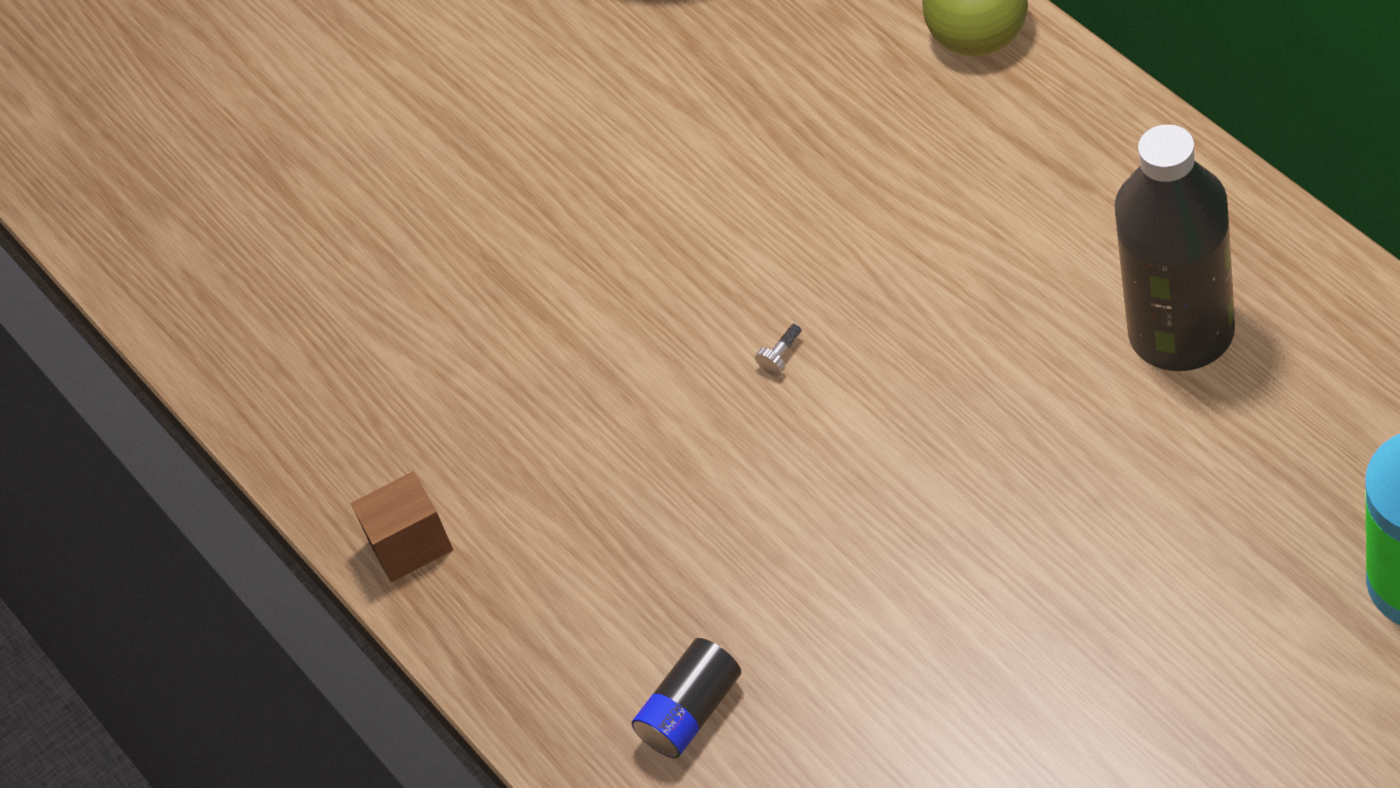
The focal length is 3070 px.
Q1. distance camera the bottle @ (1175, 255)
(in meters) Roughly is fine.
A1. I'd say 1.7 m.

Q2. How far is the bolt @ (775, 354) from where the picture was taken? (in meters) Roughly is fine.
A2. Maybe 1.8 m.

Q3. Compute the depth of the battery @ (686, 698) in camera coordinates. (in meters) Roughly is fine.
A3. 1.7 m, roughly.

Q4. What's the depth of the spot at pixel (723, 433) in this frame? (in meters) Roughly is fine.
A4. 1.8 m from the camera.

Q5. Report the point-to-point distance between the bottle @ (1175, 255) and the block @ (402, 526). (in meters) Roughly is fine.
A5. My estimate is 0.5 m.

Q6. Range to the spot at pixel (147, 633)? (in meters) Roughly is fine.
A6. Close to 1.5 m.

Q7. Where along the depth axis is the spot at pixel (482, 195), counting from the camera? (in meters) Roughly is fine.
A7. Depth: 2.0 m.

